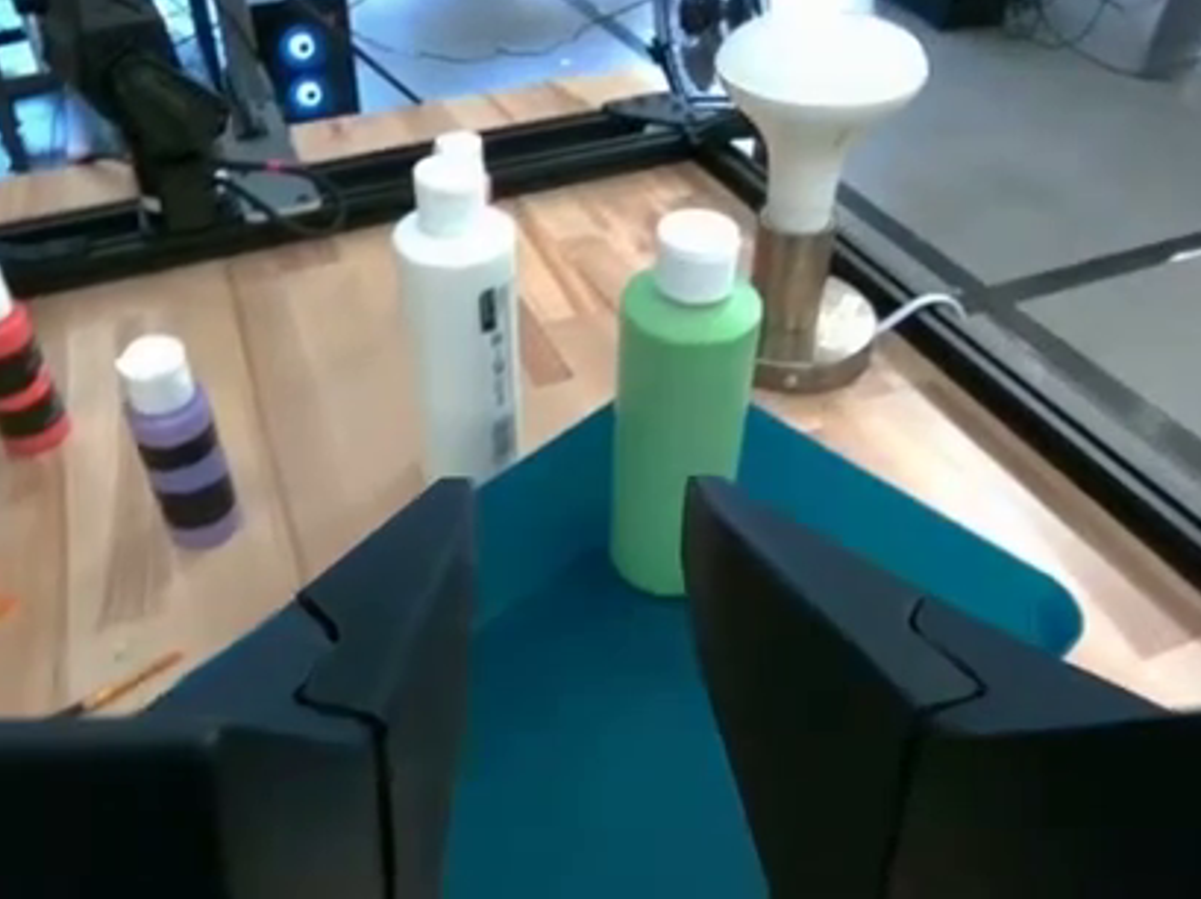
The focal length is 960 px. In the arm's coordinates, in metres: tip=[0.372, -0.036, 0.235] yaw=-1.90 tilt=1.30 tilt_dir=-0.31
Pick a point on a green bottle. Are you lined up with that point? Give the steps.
Green bottle: pixel (691, 401)
Going straight down, the gripper lands: below the image
Offset right in the image ≈ 0.043 m
Offset up in the image ≈ 0.186 m
Image right, in the arm's axes = (cos(yaw), sin(yaw)) = (cos(-1.90), sin(-1.90)) = (-0.323, -0.946)
Image up, in the arm's axes = (-sin(yaw), cos(yaw)) = (0.946, -0.323)
Move = offset right · image right + offset up · image up = 0.043 · (-0.323, -0.946) + 0.186 · (0.946, -0.323) = (0.162, -0.101) m
Goal = tip + move = (0.372, -0.036) + (0.162, -0.101) = (0.534, -0.137) m
Distance to move = √(0.162² + (-0.101)²) = 0.191 m
Lined up (within 0.02 m)? 0.191 ≥ 0.02, so no
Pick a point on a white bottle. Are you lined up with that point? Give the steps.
White bottle: pixel (453, 345)
Going straight down, the gripper lands: below the image
Offset right in the image ≈ -0.044 m
Offset up in the image ≈ 0.242 m
Image right, in the arm's axes = (cos(yaw), sin(yaw)) = (cos(-1.90), sin(-1.90)) = (-0.323, -0.946)
Image up, in the arm's axes = (-sin(yaw), cos(yaw)) = (0.946, -0.323)
Move = offset right · image right + offset up · image up = -0.044 · (-0.323, -0.946) + 0.242 · (0.946, -0.323) = (0.243, -0.037) m
Goal = tip + move = (0.372, -0.036) + (0.243, -0.037) = (0.615, -0.073) m
Distance to move = √(0.243² + (-0.037)²) = 0.246 m
Lined up (within 0.02 m)? 0.246 ≥ 0.02, so no
